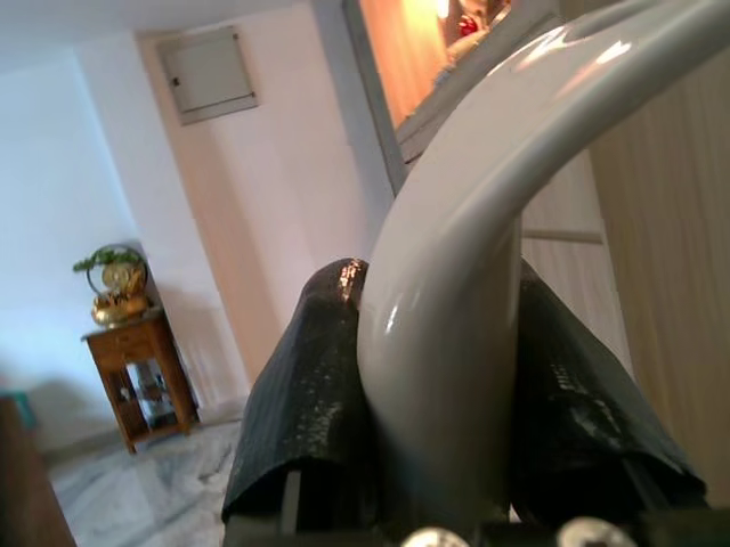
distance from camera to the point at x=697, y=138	80 centimetres
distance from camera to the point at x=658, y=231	81 centimetres
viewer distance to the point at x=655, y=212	81 centimetres
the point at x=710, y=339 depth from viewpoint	85 centimetres
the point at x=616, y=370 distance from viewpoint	6 centimetres
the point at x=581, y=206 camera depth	86 centimetres
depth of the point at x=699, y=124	79 centimetres
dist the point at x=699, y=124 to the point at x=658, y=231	19 centimetres
